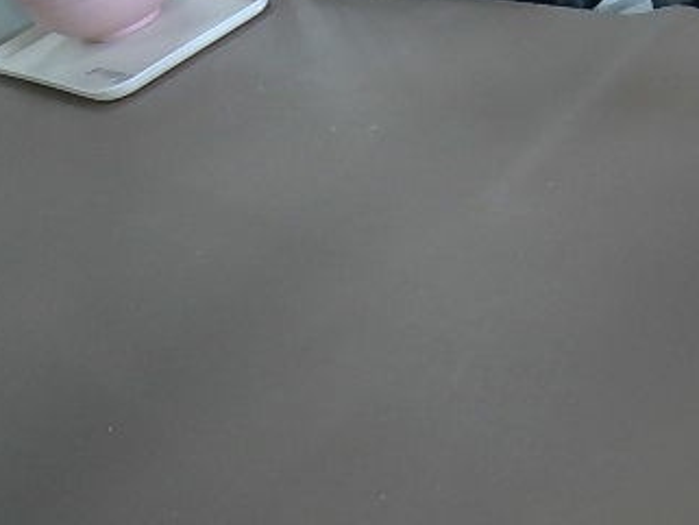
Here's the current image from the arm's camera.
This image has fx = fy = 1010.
With the surface at column 678, row 330 set to zero depth, the surface at column 175, row 11 sits at 65 cm.
The surface at column 523, row 462 lies at roughly 45 cm from the camera.
The depth at the surface at column 504, row 68 is 78 cm.
Measured from the camera, the surface at column 68, row 51 sits behind the surface at column 290, row 367 by 58 cm.
The estimated depth of the surface at column 77, row 55 from the camera is 112 cm.
Between the surface at column 504, row 68 and the surface at column 77, row 55, the distance is 53 cm.
